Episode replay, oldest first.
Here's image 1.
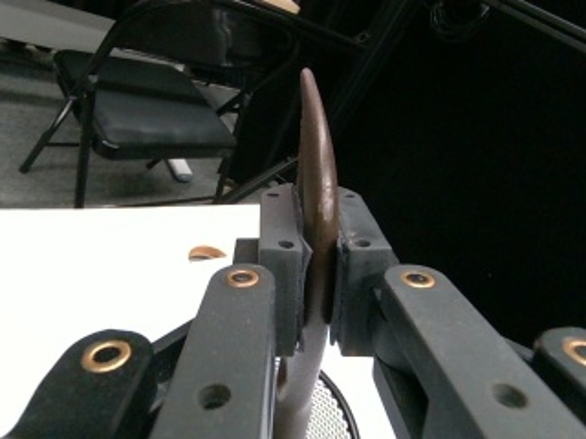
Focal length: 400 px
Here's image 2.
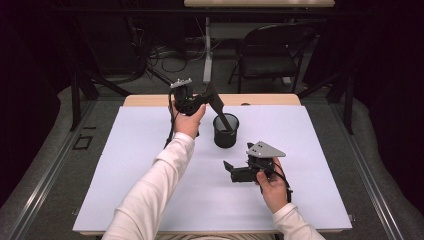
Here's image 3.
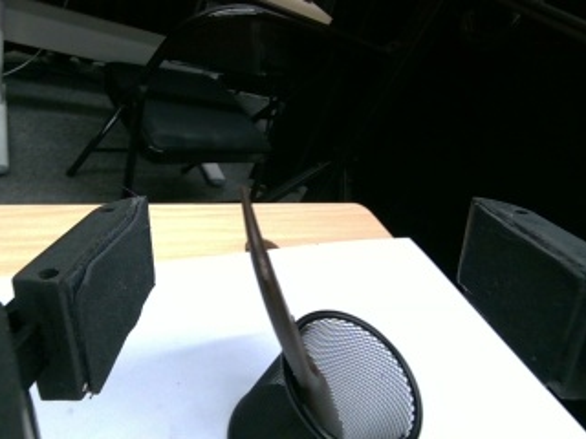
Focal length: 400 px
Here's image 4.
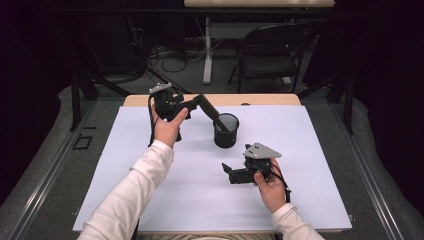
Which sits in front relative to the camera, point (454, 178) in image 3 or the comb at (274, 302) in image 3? The comb at (274, 302) in image 3 is nearer the lens.
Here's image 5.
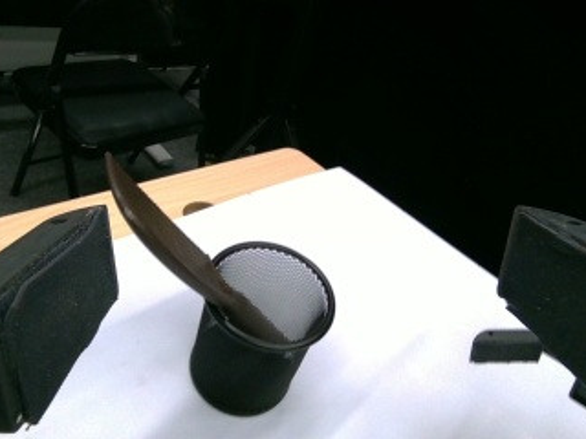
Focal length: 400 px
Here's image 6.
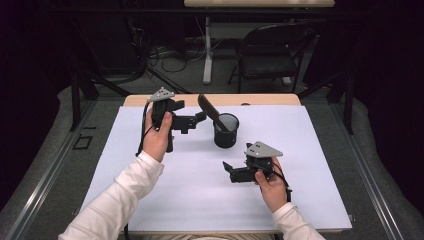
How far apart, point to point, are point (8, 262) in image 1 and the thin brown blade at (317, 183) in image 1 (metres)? The distance is about 0.320 m.
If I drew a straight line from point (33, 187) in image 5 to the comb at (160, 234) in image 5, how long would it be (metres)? My estimate is 1.410 m.
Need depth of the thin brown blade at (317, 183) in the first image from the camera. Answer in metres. 0.092 m.
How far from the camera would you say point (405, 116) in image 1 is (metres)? 1.235 m or so.
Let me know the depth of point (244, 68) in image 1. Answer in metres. Its depth is about 0.984 m.
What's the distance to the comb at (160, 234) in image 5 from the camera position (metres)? Around 0.179 m.
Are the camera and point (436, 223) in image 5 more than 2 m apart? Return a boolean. False
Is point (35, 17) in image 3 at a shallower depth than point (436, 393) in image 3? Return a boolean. False
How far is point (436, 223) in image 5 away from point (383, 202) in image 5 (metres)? 0.749 m
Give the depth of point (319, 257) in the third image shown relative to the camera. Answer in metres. I'd say 0.464 m.
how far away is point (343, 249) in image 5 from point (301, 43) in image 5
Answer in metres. Estimated: 1.038 m.
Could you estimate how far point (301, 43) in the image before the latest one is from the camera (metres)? 1.310 m, roughly.
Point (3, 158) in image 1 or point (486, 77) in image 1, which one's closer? Point (486, 77) in image 1 sits closer.
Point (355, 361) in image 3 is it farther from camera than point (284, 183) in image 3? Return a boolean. False
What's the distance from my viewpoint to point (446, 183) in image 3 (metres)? About 1.244 m from the camera.
